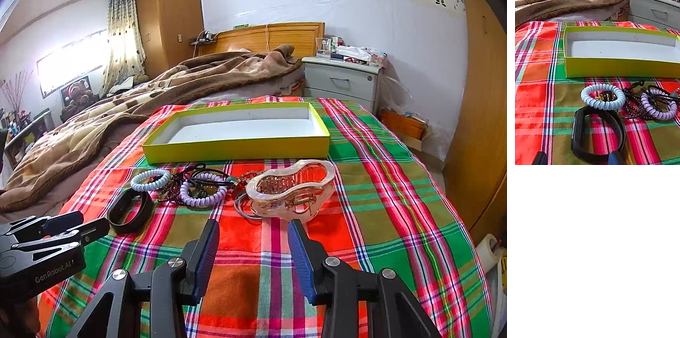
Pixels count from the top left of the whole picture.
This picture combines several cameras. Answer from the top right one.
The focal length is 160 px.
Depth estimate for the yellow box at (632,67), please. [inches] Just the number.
9.6

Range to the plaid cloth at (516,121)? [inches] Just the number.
6.5

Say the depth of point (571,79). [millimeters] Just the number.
238

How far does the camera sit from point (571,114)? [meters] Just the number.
0.185

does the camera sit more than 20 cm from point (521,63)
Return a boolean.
True

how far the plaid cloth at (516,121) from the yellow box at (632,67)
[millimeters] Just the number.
178

